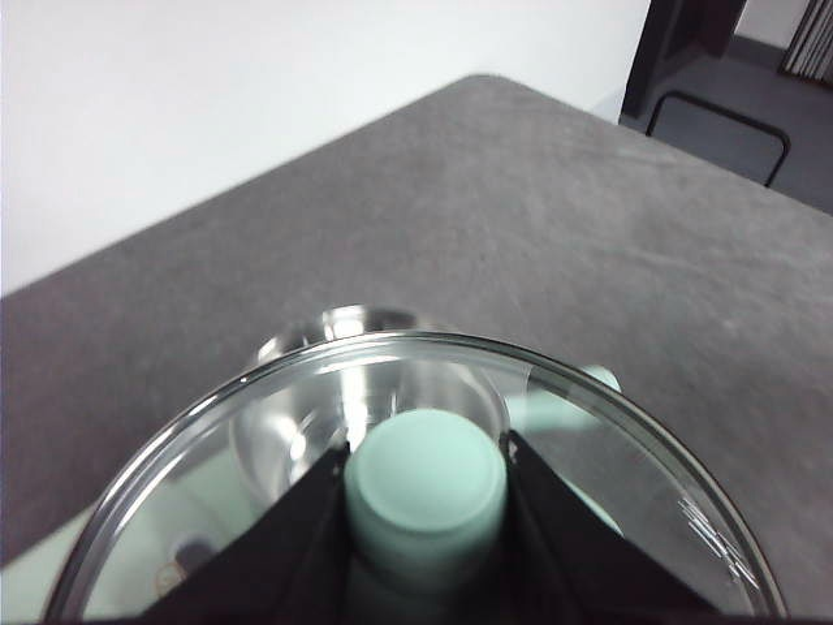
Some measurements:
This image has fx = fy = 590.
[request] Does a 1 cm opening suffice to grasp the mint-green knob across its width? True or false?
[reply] False.
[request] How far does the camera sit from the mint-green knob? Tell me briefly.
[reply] Approximately 10.3 cm.
